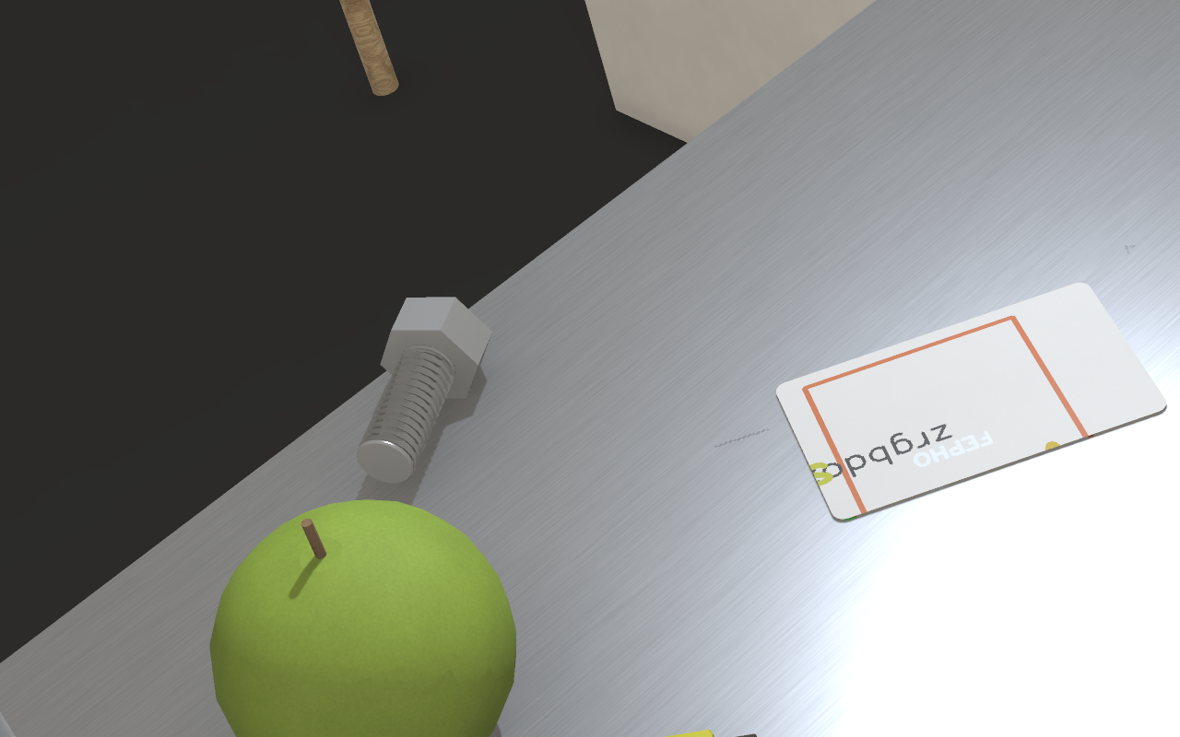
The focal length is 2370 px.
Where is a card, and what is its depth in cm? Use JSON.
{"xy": [967, 401], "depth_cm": 59.2}
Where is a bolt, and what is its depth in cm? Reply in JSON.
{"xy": [420, 381], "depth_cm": 62.0}
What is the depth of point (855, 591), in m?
0.554
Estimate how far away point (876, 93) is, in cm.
69.8
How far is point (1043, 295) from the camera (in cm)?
61.4
